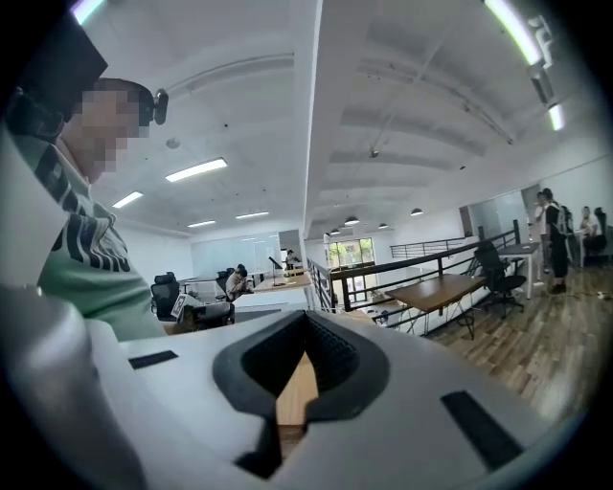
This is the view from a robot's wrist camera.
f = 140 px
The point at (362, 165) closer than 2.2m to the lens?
No
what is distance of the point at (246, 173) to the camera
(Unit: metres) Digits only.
3.66
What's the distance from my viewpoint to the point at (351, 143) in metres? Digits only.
2.92
